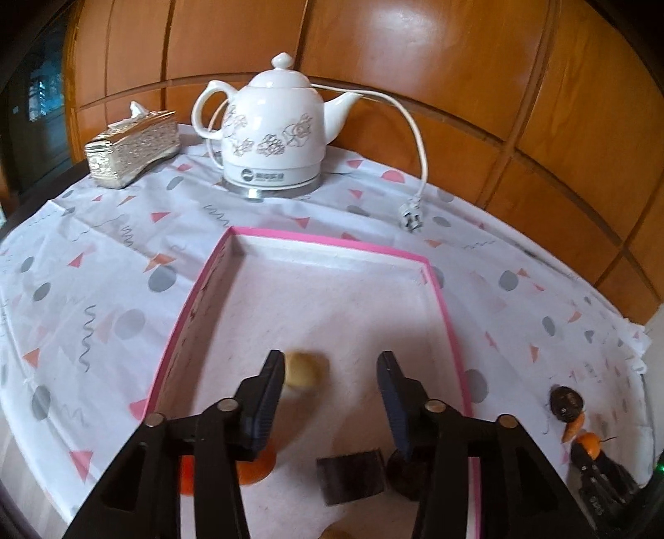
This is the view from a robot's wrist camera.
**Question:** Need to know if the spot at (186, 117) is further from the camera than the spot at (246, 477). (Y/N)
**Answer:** Y

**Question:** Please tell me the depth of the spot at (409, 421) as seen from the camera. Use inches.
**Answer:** 2.7 inches

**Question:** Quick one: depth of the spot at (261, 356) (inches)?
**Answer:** 6.4 inches

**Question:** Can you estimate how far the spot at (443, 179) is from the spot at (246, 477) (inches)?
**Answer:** 18.1 inches

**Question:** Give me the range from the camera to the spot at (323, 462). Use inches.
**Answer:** 4.0 inches

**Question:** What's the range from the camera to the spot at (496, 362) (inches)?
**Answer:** 7.7 inches

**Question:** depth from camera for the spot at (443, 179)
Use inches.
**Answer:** 14.8 inches

